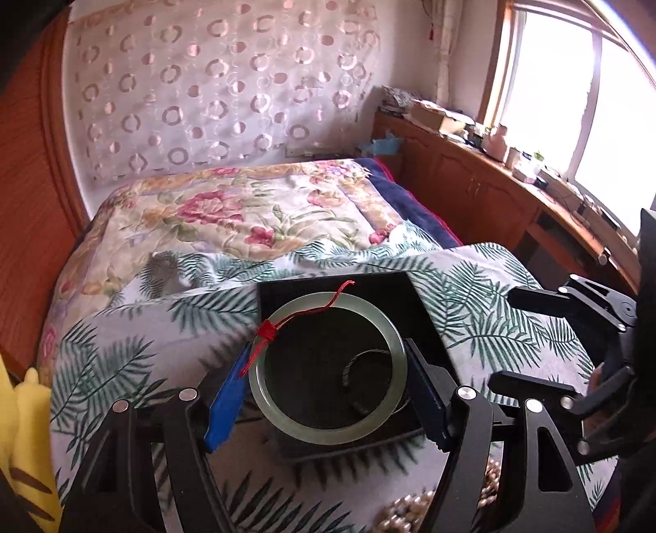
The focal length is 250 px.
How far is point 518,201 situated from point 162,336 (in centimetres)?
143.0

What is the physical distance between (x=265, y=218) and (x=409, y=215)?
56.4cm

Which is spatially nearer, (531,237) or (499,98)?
(531,237)

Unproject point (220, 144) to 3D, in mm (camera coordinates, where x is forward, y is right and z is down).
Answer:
(1540, -789, -993)

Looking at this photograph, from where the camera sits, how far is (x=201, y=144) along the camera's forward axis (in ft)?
4.845

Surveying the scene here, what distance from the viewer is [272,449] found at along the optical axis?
0.151 meters

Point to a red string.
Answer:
[268,331]

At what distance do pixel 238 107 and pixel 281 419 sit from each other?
1922mm

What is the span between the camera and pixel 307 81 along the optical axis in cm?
141.6

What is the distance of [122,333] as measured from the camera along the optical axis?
0.191 metres

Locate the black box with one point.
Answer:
(352, 292)

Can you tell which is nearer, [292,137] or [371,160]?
[371,160]

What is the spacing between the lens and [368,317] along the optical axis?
11.3cm

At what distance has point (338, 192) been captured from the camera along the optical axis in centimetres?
103.7

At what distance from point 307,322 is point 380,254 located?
55.2 centimetres

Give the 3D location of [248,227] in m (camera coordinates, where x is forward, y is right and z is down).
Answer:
(0.789, -0.260, -0.171)

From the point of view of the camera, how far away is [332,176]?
1.144 m

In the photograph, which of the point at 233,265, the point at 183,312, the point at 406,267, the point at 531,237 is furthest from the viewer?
the point at 531,237

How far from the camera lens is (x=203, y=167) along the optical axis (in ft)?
5.272

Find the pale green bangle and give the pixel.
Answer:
[329, 370]
